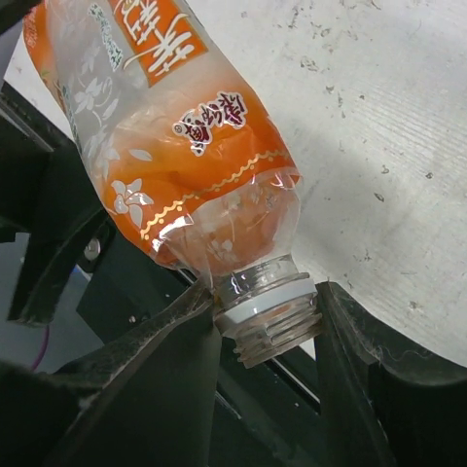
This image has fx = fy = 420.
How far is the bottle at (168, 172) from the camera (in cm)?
11.5
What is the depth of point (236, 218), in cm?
11.2
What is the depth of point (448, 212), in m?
0.343
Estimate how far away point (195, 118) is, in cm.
11.4
